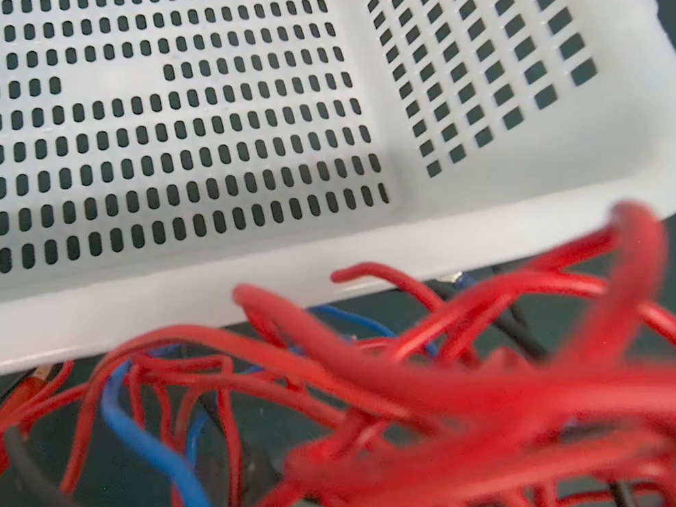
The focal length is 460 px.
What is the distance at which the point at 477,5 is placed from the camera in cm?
21.3

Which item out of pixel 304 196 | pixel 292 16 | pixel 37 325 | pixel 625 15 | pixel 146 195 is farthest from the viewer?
pixel 292 16

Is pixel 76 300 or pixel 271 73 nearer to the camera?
pixel 76 300

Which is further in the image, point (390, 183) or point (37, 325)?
point (390, 183)

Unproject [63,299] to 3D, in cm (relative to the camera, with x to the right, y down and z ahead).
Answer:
(-6.0, 1.0, 8.9)

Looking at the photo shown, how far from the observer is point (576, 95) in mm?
187

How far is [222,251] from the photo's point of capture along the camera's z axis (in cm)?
20.4

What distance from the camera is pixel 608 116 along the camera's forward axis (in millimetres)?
178

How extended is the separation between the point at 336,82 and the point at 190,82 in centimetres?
8.0

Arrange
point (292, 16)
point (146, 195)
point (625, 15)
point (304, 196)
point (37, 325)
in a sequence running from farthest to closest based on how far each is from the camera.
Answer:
point (292, 16), point (304, 196), point (146, 195), point (625, 15), point (37, 325)

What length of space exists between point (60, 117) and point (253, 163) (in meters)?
0.10

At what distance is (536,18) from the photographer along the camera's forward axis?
195 millimetres

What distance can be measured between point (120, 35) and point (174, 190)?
8.7 cm

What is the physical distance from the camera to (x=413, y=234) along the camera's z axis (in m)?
0.13

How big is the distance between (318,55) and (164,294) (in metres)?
0.20

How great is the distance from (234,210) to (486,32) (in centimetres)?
13.0

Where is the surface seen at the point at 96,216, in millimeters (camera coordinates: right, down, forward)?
(-110, -16, 190)

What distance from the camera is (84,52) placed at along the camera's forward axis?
0.20 metres

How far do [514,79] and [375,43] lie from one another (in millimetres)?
81

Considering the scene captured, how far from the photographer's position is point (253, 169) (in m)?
0.22

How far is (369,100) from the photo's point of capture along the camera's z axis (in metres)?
0.26

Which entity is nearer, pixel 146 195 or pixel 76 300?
pixel 76 300

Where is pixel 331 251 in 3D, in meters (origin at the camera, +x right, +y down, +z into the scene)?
(-0.003, -0.001, 0.116)
